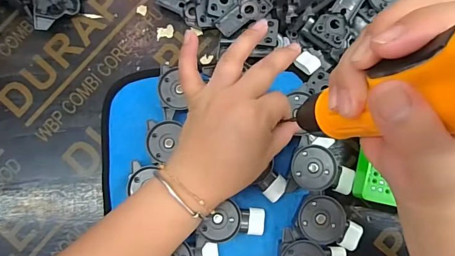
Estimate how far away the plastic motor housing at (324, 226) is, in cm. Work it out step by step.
Opposite edges: (299, 209), (360, 239)
Physical span ≈ 6.5 cm
Apparent span = √((360 − 299)² + (239 − 209)²) = 68 px
Focal length ≈ 370 px
Distance from the camera = focal length × physical span / apparent span = 370 × 6.5 / 68 = 35.4 cm
